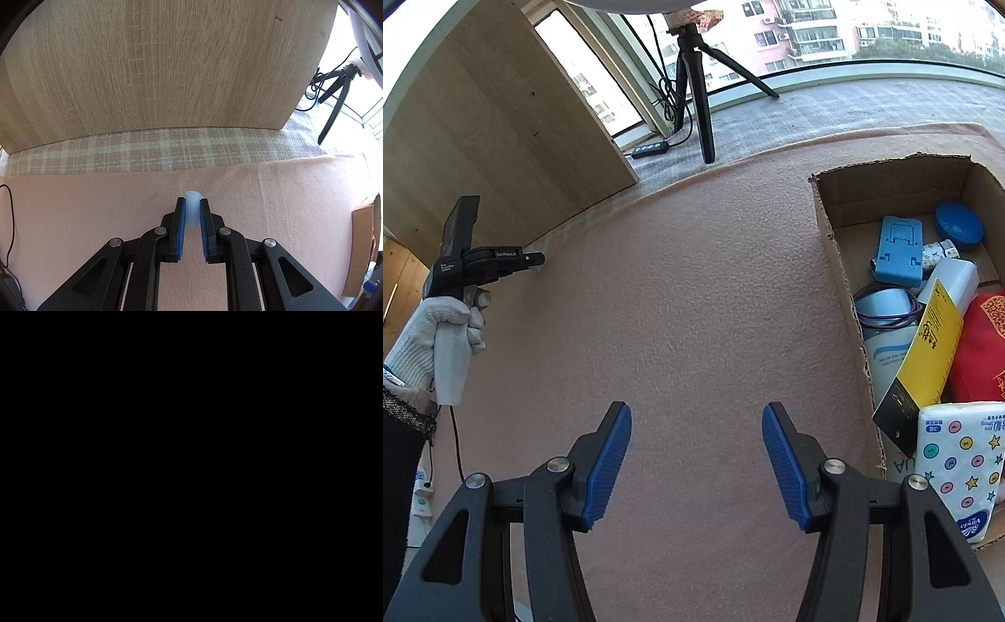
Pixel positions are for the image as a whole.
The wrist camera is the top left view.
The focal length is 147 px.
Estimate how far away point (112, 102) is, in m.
0.116
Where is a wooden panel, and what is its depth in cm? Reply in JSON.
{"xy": [155, 72], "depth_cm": 10.2}
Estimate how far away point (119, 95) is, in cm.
11.2
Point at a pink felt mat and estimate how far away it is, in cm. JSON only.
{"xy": [71, 216], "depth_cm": 11.2}
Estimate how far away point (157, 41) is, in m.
0.078
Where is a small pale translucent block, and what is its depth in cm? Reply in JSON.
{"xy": [191, 210], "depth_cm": 11.0}
